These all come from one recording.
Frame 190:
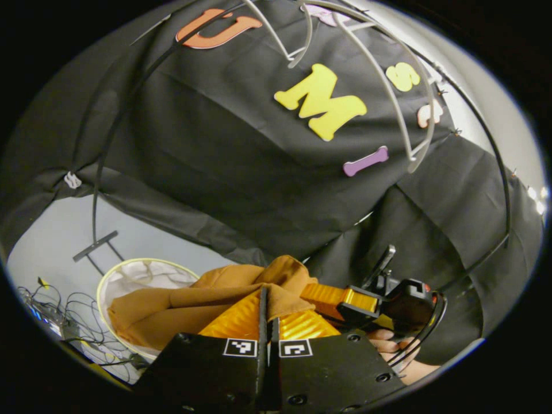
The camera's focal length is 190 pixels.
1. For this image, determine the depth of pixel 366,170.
About 81.3 cm
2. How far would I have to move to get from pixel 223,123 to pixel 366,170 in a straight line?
About 68.9 cm
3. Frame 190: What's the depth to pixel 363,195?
About 87.3 cm
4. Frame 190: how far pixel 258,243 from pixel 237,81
About 100.3 cm
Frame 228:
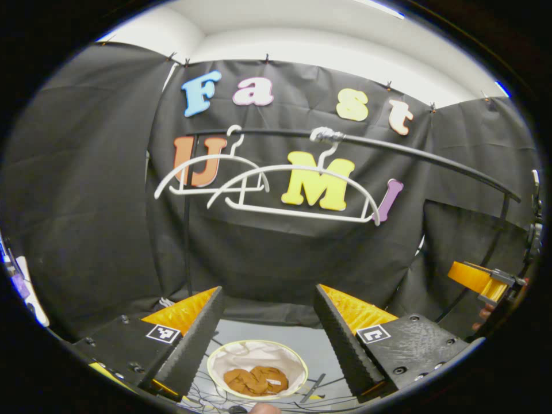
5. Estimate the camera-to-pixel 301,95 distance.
About 77.1 cm
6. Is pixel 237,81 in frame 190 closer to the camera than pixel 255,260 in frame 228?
Yes
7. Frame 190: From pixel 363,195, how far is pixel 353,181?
About 10.6 cm
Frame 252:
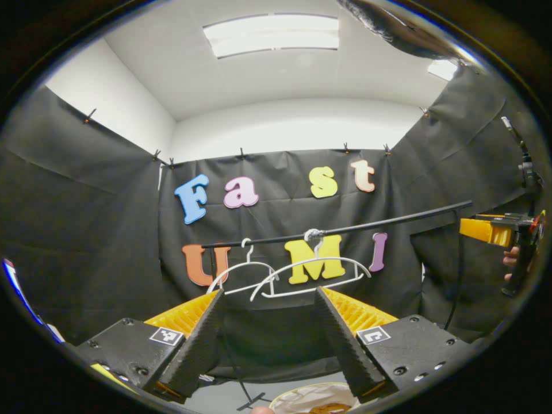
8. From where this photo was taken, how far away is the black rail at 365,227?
About 42.0 cm
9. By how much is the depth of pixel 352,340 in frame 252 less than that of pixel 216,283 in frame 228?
93.2 cm
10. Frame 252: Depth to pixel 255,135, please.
About 184.2 cm
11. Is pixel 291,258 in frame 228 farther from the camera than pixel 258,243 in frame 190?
No
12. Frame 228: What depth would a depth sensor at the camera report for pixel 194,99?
About 79.6 cm
